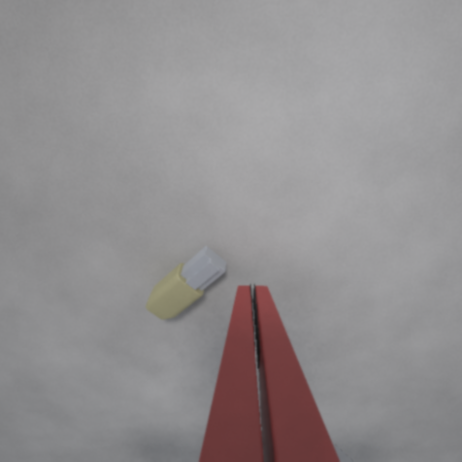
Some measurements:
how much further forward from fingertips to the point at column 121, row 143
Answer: 1.2 cm
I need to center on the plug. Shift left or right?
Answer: left
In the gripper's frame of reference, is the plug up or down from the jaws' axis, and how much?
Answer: up by 0.4 cm
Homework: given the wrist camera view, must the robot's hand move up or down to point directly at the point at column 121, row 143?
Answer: up
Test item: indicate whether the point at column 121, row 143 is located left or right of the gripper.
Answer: left
